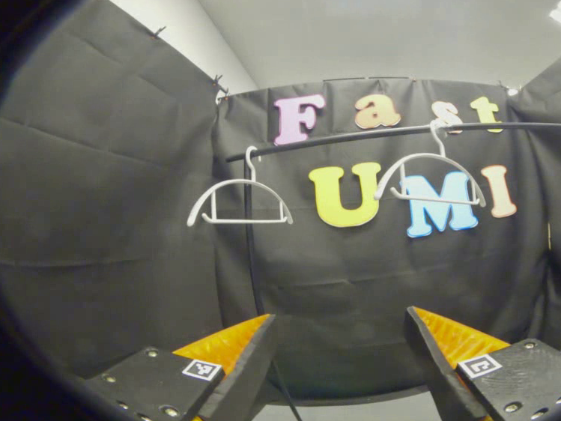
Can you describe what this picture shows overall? A two-fingered gripper with orange pads faces a black rail where two white clothes hangers hang. Behind it, a dark fabric backdrop is decorated with colorful letters spelling "Fast UMI". A pale ceiling is visible above.
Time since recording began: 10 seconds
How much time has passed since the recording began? 10 seconds
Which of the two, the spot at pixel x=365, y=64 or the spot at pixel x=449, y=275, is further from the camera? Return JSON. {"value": "spot at pixel x=365, y=64"}
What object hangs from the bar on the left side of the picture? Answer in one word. Hanger
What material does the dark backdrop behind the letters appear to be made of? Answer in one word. Fabric
